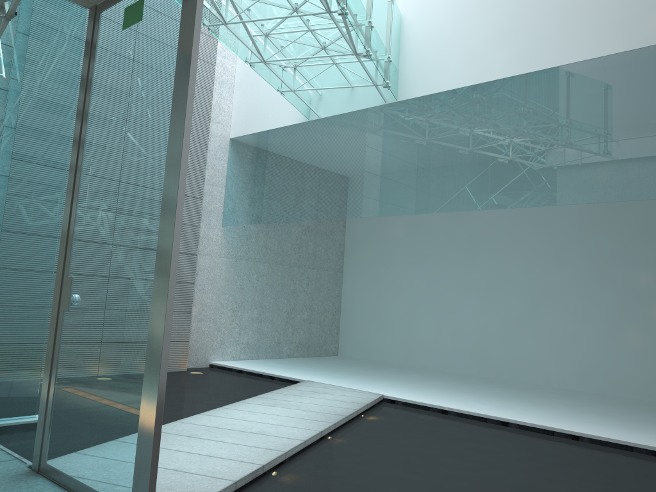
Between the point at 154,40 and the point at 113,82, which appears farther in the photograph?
the point at 113,82

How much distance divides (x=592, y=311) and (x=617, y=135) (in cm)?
272

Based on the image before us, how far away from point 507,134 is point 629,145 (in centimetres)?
90

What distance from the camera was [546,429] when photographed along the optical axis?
3.99 meters

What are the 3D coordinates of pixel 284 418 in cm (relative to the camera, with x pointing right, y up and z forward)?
(-28, -125, 368)

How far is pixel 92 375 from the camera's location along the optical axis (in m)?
2.16

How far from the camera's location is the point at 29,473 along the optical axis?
2.31 metres

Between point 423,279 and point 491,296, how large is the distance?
98cm

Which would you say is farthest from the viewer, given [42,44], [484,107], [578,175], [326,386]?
[326,386]

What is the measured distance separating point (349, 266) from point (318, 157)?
2826mm

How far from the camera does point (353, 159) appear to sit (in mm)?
5523

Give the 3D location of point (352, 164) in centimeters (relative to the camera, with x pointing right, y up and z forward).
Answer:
(23, 60, 553)

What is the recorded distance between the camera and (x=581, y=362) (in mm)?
6052

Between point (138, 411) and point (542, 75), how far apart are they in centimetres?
381

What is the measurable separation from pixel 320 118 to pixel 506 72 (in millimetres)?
2014

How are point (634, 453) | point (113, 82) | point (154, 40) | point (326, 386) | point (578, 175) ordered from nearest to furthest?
1. point (154, 40)
2. point (113, 82)
3. point (634, 453)
4. point (578, 175)
5. point (326, 386)

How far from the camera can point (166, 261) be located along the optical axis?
1.93 m

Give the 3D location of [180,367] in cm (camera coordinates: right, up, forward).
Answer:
(-156, -149, 599)

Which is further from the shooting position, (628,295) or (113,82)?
(628,295)

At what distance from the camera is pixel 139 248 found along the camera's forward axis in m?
2.07

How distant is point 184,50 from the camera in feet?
6.69

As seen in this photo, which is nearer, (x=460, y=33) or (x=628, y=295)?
(x=460, y=33)

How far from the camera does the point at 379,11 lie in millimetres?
4604
